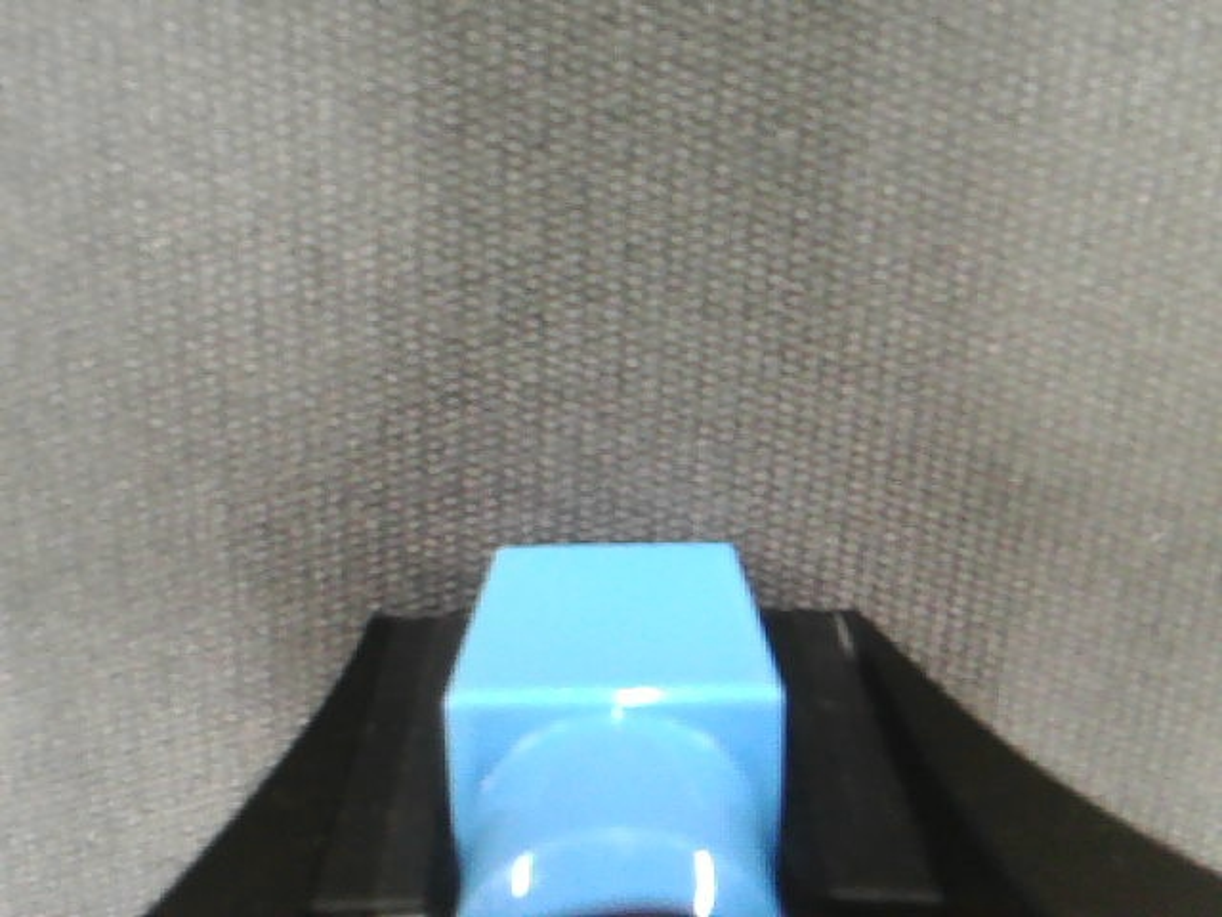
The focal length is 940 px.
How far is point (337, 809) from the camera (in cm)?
8.1
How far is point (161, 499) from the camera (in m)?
0.115
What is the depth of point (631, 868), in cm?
6.5
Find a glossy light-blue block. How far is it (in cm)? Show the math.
Position in the image: (617, 696)
Edge pixels: (445, 730), (783, 730)
Apparent span = 783 - 445 = 338 px
Actual span: about 3.0 cm
Depth = focal length * actual span / apparent span = 940 * 3.0 / 338 = 8.3 cm
